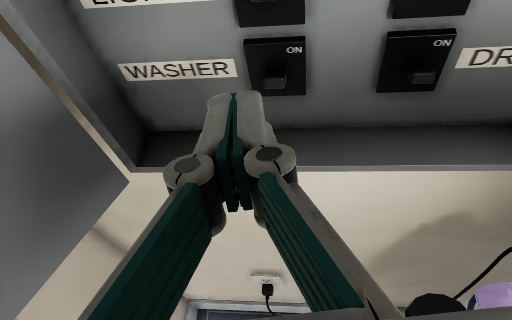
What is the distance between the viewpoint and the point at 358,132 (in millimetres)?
323

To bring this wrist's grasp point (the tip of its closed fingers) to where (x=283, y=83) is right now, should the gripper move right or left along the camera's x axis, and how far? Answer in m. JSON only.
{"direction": "right", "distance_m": 0.025}

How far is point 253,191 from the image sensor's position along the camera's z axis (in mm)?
126

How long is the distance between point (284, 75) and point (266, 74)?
0.038 ft

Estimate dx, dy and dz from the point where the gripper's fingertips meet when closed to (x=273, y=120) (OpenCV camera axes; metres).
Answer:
(0.023, -0.020, 0.154)

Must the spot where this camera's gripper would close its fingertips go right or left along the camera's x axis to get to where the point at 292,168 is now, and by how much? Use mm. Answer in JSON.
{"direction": "right", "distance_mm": 20}

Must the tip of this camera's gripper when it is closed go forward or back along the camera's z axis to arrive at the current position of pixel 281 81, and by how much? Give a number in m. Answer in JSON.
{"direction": "forward", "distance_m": 0.071}

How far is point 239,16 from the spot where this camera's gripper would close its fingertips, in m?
0.092

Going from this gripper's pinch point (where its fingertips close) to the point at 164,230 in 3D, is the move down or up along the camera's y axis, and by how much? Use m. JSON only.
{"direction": "down", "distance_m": 0.032}

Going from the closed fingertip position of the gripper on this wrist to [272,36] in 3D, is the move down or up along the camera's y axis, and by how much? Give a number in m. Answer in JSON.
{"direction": "up", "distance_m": 0.066}

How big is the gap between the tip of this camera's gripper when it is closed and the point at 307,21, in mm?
104

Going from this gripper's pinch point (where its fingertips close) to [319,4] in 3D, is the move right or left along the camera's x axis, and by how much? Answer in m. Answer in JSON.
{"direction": "right", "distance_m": 0.045}

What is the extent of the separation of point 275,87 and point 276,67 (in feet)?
0.068

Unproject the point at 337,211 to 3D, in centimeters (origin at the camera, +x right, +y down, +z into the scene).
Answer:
(12.7, 8.0, 60.2)

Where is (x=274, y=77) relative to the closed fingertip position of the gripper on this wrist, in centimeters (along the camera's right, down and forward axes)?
(2.0, -3.9, 7.1)

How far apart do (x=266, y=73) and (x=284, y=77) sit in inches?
0.54

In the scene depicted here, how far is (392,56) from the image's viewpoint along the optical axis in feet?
0.816

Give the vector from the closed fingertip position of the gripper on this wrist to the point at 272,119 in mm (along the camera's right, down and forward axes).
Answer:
(22, -21, 153)

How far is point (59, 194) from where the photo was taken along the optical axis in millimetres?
274

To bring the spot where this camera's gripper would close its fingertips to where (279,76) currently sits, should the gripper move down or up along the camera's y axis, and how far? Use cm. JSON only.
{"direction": "up", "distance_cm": 3.9}
